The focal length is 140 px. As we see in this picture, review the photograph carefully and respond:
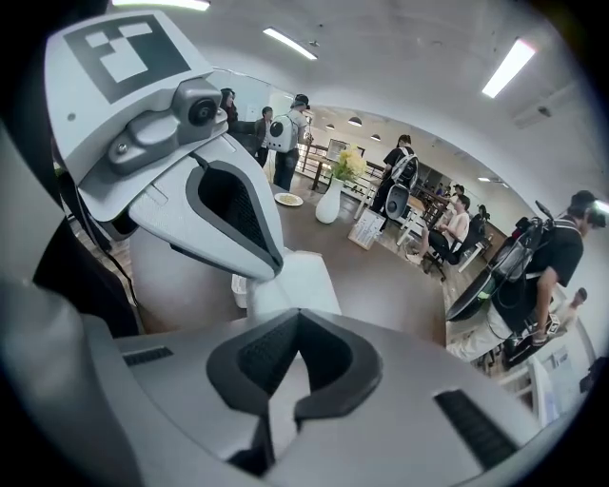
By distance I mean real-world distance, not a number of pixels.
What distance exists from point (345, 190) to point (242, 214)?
4.013m

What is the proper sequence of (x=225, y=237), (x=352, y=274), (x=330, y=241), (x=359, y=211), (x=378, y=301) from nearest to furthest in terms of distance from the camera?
(x=225, y=237) < (x=378, y=301) < (x=352, y=274) < (x=330, y=241) < (x=359, y=211)

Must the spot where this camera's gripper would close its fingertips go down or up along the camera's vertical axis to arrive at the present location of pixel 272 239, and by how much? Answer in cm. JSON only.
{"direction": "up", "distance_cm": 5.4}

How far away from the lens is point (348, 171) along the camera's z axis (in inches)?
20.18

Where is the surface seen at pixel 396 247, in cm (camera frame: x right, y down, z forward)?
(156.5, 12.8, 215.3)

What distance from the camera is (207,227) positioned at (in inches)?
3.63

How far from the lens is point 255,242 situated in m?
0.122

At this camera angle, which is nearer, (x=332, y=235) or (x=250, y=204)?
(x=250, y=204)

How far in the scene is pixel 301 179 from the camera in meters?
3.959

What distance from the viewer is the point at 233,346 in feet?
0.138

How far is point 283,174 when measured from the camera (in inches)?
74.61

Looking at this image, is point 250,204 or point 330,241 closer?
point 250,204

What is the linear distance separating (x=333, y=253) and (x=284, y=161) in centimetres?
170.7

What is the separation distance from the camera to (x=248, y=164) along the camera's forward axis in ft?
0.378

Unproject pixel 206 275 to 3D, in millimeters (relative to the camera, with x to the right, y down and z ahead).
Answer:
(-238, 88, 314)

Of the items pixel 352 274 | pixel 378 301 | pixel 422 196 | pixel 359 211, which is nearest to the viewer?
pixel 378 301

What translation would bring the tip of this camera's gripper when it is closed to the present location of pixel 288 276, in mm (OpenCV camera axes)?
(-6, -20, 23)

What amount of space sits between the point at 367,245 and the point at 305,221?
286mm

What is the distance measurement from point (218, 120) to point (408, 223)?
12.302 feet

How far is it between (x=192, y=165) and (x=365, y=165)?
574 mm

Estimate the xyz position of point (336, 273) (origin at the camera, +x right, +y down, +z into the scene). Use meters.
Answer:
(0.103, 0.102, 0.428)

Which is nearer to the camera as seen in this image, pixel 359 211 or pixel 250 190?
pixel 250 190

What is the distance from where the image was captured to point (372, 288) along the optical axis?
1.346 feet

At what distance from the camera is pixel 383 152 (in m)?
3.577

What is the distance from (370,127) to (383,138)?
48.9cm

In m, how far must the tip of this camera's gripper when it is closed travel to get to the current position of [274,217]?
0.079

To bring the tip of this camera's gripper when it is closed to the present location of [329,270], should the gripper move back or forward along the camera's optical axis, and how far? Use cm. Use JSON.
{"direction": "forward", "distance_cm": 32.5}
